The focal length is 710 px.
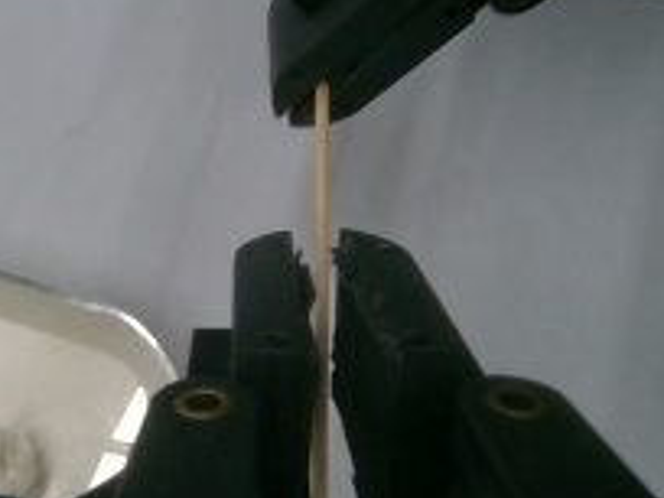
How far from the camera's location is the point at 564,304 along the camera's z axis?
176mm

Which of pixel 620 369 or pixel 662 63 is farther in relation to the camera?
pixel 662 63

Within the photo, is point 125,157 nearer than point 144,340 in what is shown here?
No

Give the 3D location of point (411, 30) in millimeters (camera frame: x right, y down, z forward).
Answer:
(14, -39, 128)

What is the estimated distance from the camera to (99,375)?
161mm

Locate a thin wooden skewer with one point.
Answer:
[323, 170]

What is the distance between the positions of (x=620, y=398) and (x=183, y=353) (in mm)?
101

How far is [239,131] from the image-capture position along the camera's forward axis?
18.6cm

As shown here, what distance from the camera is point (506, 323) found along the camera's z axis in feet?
0.570

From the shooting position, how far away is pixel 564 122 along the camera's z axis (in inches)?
7.56

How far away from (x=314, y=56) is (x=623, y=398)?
106 millimetres

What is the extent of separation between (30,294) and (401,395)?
0.109 metres

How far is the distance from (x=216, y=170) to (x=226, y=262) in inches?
0.99

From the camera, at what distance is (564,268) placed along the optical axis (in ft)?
0.588

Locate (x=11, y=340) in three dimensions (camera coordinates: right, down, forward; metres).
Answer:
(-0.078, 0.022, 0.162)

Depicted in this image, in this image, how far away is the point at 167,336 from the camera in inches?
6.60

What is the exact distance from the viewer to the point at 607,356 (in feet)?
0.567

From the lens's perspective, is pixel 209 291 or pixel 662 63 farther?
pixel 662 63
